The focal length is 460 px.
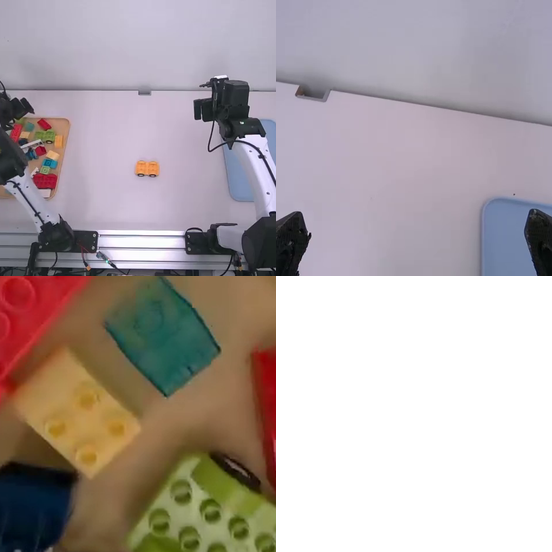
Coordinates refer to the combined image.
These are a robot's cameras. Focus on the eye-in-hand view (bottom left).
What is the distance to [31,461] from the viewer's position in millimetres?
222

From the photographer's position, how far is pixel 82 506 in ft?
0.741

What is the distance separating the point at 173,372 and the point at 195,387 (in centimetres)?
2.3

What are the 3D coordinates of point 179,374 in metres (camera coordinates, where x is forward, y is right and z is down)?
(0.196, 0.018, -0.017)

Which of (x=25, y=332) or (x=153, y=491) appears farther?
(x=153, y=491)

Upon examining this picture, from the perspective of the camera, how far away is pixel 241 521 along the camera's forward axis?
198 mm

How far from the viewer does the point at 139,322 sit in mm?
192

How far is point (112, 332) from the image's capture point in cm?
19.3

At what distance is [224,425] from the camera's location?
217mm

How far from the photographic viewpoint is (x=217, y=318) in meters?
0.209

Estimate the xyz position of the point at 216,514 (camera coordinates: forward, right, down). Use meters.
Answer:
(0.199, 0.034, 0.045)

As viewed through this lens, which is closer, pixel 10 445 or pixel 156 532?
pixel 156 532

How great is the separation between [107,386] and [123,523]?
6.9cm

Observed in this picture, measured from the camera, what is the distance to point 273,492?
0.219m

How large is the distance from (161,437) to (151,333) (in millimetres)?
51

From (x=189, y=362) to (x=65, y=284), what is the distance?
59 millimetres
